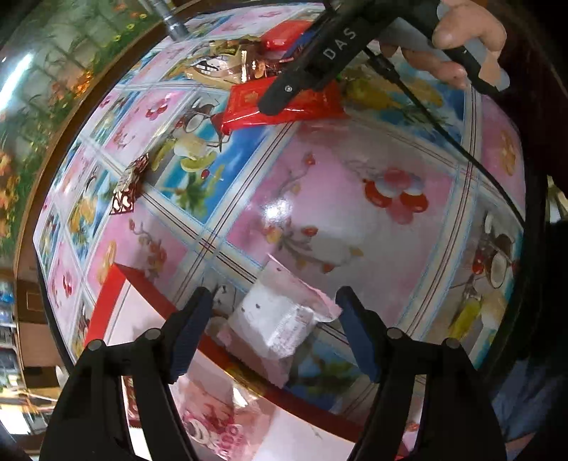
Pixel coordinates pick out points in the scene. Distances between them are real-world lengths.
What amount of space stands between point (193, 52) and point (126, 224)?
1.077ft

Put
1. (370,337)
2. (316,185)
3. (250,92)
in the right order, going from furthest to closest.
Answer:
(250,92), (316,185), (370,337)

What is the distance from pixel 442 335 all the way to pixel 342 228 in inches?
3.97

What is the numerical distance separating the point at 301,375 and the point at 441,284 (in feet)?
0.345

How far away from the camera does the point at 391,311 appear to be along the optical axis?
0.365 feet

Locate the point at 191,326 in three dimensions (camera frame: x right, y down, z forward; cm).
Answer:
(-3.7, 4.2, 8.7)

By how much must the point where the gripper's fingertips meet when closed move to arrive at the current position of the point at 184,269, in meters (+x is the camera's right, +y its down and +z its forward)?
(-0.068, -0.006, 0.028)

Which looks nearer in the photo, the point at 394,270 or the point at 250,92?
the point at 394,270

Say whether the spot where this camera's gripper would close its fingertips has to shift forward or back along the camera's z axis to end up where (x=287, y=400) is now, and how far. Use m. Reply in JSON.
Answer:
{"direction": "back", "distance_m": 0.031}

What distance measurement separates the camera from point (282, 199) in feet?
0.493

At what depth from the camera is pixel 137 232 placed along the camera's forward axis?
18.4 centimetres

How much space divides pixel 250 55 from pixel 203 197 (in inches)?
6.75

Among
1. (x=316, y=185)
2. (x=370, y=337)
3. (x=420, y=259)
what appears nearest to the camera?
(x=370, y=337)

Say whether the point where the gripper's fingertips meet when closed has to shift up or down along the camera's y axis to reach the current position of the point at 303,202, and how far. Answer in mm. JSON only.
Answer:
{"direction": "up", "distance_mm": 55}

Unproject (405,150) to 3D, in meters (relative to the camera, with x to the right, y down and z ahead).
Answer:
(0.099, -0.062, 0.134)

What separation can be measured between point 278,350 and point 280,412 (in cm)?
4.4

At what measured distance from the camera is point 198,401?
0.347ft

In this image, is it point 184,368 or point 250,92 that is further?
point 250,92

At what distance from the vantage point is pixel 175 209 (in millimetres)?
176

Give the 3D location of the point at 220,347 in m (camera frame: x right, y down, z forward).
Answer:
(-0.035, 0.078, 0.130)

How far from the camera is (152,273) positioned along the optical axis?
0.167m

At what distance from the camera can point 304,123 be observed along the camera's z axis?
163 millimetres

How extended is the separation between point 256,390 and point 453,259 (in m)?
0.143

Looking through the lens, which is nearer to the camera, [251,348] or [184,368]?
[184,368]

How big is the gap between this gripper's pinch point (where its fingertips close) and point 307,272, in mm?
24

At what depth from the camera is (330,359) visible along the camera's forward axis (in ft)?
0.375

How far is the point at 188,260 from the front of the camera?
15.9 centimetres
